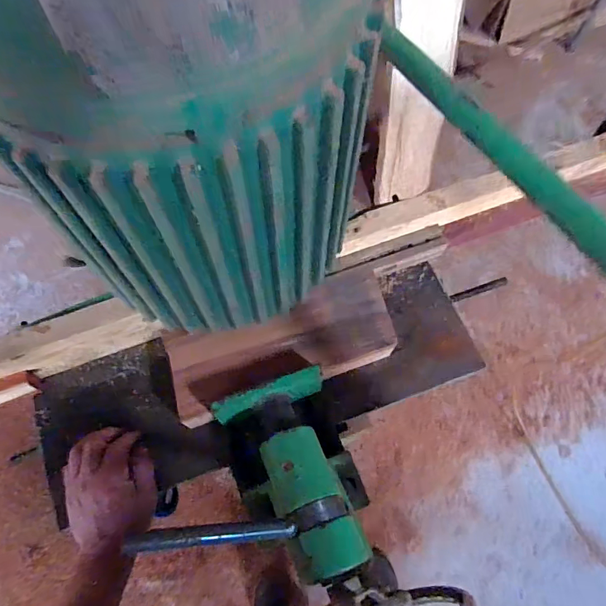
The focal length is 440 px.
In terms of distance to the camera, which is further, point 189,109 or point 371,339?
point 371,339

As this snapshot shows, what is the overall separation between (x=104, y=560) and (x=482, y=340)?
139.3 centimetres

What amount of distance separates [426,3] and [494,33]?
98.6cm

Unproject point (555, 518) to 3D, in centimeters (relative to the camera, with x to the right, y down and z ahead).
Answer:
(73.5, 63.4, 126.3)

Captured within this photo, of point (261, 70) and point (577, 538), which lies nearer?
point (261, 70)

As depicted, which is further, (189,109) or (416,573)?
(416,573)

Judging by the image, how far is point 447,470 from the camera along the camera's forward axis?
1303mm

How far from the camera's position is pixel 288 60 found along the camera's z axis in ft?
0.520

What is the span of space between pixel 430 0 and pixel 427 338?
3.381ft

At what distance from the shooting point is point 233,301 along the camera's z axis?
0.903 feet

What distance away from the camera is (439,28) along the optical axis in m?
1.252

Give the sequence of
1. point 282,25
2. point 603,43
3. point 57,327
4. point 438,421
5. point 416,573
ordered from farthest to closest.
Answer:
1. point 603,43
2. point 438,421
3. point 416,573
4. point 57,327
5. point 282,25

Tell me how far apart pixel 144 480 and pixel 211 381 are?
0.130m

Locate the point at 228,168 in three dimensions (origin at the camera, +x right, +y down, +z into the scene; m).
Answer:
(-0.030, -0.052, 0.179)

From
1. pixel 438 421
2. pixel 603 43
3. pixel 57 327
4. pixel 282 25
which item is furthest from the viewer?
pixel 603 43

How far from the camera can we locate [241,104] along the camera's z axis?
0.529ft

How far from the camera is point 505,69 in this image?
2050 mm

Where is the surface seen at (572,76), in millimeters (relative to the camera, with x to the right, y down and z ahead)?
(1137, -945, 2047)

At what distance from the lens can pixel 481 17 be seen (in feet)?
6.332

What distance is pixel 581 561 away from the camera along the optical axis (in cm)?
121.4

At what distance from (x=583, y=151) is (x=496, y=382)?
0.953m

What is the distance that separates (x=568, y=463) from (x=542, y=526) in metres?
0.205

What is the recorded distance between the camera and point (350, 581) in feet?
1.155
